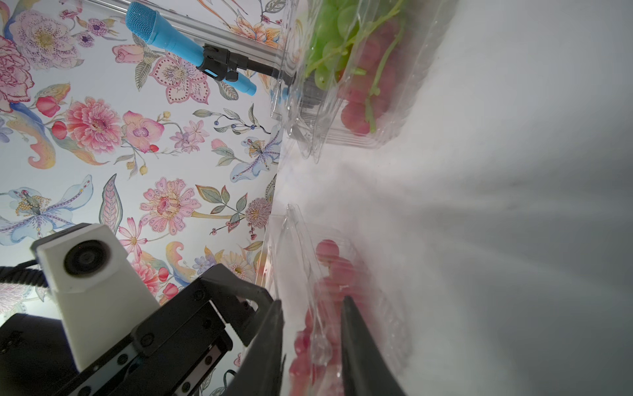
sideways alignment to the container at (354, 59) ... Right by 1.0 inches
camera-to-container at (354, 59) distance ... 4.9 inches
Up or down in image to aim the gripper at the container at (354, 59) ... Up
